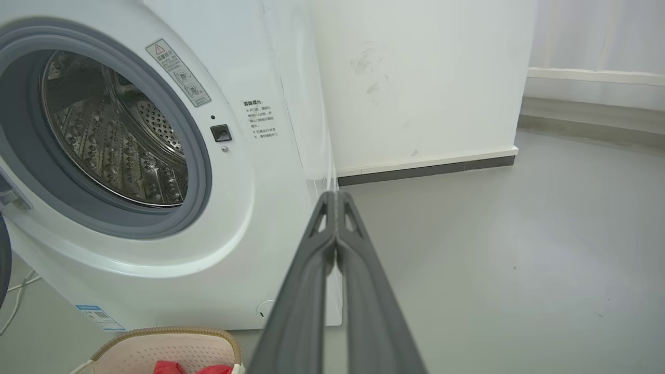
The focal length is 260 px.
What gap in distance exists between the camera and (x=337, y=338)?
536 mm

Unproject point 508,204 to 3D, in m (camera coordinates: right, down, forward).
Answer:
(0.576, 0.067, 0.828)

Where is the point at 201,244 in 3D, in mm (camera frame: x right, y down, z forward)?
(-236, 109, 464)

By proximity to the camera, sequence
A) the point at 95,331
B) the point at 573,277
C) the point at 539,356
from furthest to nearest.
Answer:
the point at 95,331
the point at 573,277
the point at 539,356

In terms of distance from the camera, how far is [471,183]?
0.954 meters

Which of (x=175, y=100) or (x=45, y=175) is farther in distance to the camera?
(x=45, y=175)

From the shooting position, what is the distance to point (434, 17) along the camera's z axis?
0.757 metres

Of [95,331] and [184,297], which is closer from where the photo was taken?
[184,297]

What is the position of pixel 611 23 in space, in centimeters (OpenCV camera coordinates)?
(118.3, -68.2, 100.6)

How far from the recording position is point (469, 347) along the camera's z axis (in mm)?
504

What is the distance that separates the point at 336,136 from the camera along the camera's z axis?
981mm

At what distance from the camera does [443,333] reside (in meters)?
0.537

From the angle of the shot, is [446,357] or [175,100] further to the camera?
[446,357]

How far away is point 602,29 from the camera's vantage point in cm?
103.7

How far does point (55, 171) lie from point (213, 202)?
12.17 inches

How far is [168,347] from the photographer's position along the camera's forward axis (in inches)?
19.58

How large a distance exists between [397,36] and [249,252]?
0.758 metres

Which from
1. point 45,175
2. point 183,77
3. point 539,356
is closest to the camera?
point 183,77

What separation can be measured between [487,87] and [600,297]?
663mm

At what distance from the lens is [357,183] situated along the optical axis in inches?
43.24

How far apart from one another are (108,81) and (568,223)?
1.325 m

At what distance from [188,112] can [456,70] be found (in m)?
0.824

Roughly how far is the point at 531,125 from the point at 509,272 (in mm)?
960
